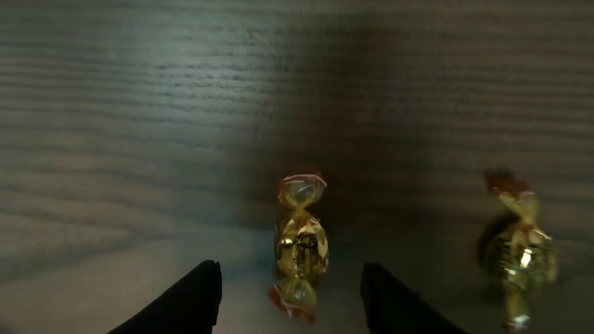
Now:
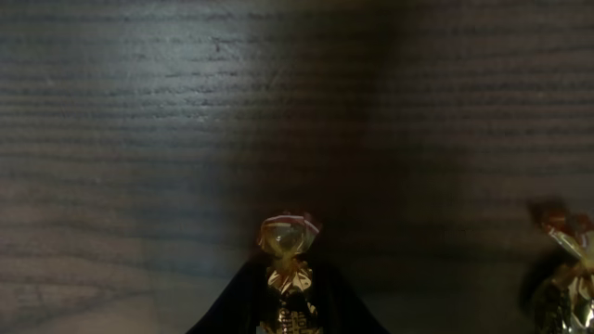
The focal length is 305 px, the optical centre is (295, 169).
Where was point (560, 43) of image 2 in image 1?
[506, 48]
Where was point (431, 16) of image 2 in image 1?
[412, 22]
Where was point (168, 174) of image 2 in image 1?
[201, 134]
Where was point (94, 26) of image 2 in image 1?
[155, 13]
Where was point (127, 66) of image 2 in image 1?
[178, 45]
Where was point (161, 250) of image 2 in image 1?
[187, 198]
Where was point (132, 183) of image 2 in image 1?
[170, 140]
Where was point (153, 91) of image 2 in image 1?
[196, 66]
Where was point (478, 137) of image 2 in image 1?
[446, 117]
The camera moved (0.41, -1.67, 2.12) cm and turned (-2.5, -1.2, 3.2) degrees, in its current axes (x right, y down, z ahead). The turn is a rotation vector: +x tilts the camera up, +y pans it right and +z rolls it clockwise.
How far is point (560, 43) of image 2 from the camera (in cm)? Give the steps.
Same point in image 1: (506, 48)
Lens distortion: small
Corrected for the turn = (506, 48) rotated by (2.5, 1.2, -3.2) degrees = (512, 18)
Disparity in x = 512 - 560 = -48 px
Pixels from centre = 512 - 295 = 217 px
Depth = (focal length * move right - pixels from centre * move ahead) / disparity = (305 * 0.41 - 217 * 2.12) / (-48) = (125.05 - 460.04) / (-48) = -334.99 / (-48) = 7.0 cm
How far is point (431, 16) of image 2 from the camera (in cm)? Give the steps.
Same point in image 1: (412, 22)
Lens distortion: small
Corrected for the turn = (412, 22) rotated by (2.5, 1.2, -3.2) degrees = (413, -3)
Disparity in y = -3 - 16 = -19 px
Pixels from centre = -3 - 169 = -172 px
Depth = (focal length * move down - pixels from centre * move ahead) / disparity = (305 * (-1.67) - (-172) * 2.12) / (-19) = (-509.35 - (-364.64)) / (-19) = -144.71 / (-19) = 7.6 cm
